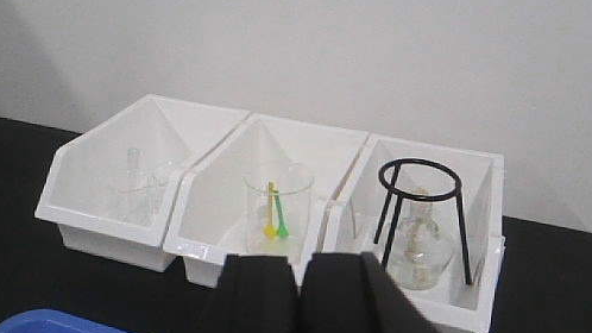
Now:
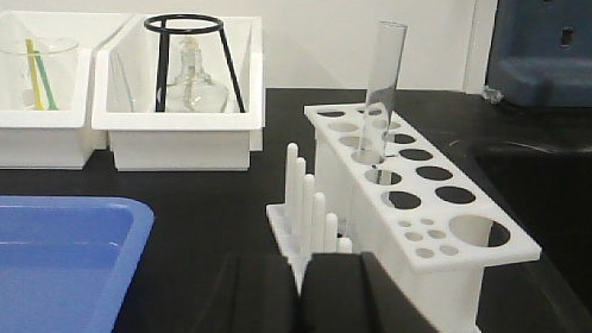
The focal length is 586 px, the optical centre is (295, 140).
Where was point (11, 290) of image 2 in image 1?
out of view
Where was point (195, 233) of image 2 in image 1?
out of view
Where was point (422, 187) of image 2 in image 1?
out of view
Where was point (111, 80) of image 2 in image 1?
[339, 239]
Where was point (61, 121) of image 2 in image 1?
hidden
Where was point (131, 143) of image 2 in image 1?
hidden
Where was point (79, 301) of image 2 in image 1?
out of view
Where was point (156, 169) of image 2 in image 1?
hidden
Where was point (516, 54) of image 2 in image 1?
out of view
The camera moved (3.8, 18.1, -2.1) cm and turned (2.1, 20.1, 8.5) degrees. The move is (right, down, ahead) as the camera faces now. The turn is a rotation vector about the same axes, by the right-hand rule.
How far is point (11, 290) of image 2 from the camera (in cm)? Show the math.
Match in image 1: out of view, so can't triangulate
Depth ≈ 40.6 cm
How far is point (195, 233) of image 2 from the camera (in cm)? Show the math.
Match in image 1: out of view, so can't triangulate
Depth ≈ 48.0 cm
